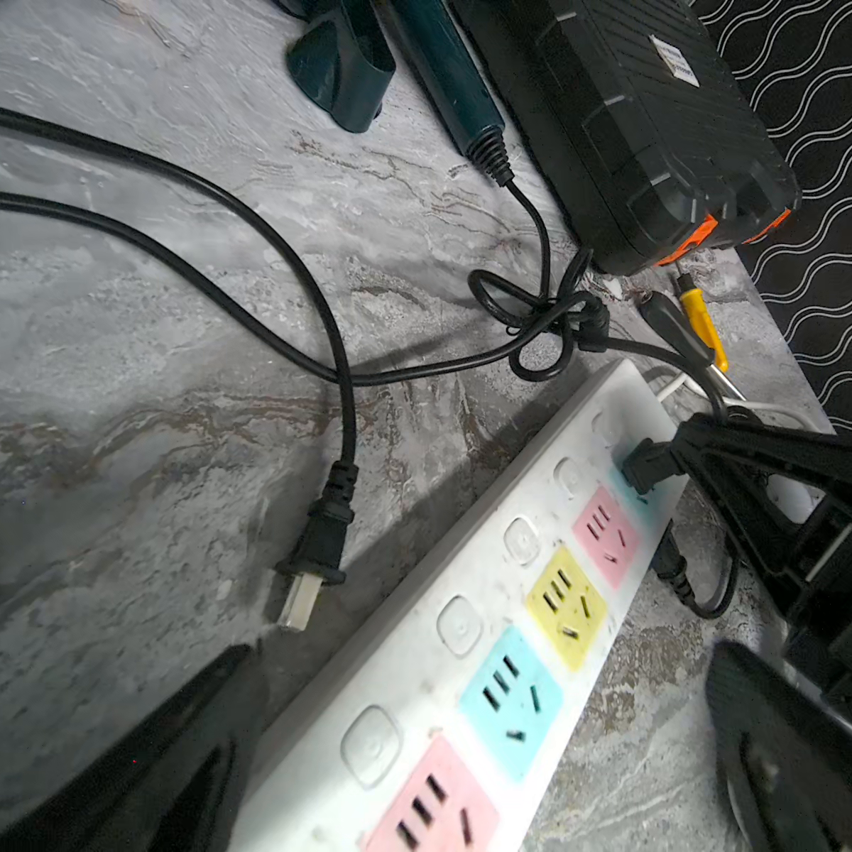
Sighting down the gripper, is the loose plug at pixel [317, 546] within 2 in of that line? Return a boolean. false
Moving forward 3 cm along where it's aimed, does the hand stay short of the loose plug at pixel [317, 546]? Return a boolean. true
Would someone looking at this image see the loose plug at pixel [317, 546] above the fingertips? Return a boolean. true
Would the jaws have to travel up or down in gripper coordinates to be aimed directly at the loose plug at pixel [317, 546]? down
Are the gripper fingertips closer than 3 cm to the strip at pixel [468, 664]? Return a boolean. false
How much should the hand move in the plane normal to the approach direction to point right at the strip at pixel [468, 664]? 0.3 in to the left, 2.0 in down
